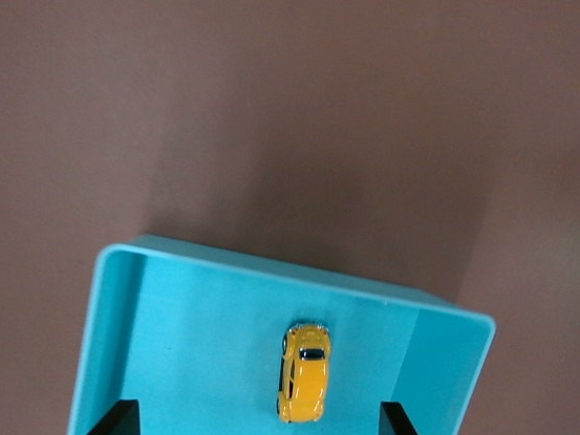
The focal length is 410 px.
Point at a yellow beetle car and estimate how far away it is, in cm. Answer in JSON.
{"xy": [304, 373], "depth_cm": 39.0}
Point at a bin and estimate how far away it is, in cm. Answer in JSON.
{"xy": [105, 346], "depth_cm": 33.0}
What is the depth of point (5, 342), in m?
0.362
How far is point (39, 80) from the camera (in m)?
0.323
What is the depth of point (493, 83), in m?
0.405
